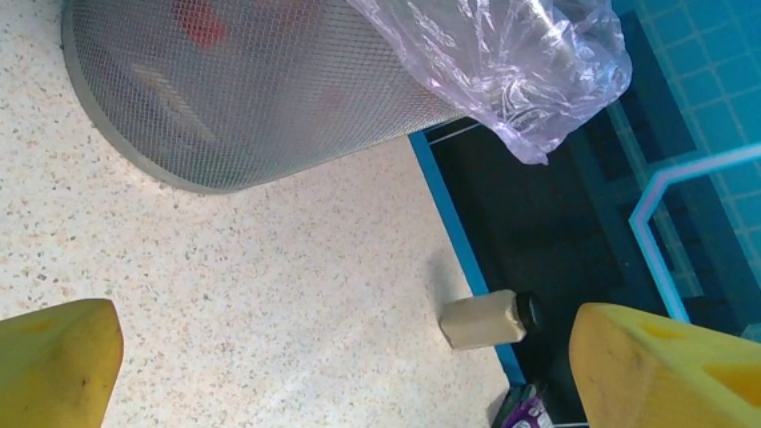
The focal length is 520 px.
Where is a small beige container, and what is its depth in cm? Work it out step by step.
Position in the image: (484, 320)
Endpoints: (442, 331), (539, 309)
Size in the image = sqrt((539 - 442)**2 + (331 - 309)**2) = 99 px
Actual size ~ 11.0 cm
Distance = focal length * actual size / size in the image = 520 * 11.0 / 99 = 57.8 cm
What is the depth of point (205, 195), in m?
0.397
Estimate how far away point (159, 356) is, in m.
0.323
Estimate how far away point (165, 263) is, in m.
0.351
